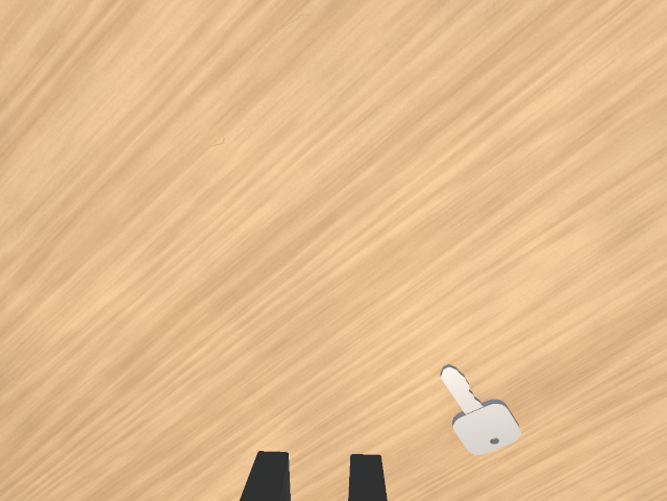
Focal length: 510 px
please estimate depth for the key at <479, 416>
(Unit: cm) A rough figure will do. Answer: 22 cm
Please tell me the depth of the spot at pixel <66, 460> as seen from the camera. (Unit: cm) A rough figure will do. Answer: 25 cm
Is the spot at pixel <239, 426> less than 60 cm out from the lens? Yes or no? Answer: Yes
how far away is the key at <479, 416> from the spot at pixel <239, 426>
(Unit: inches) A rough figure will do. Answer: 4 in
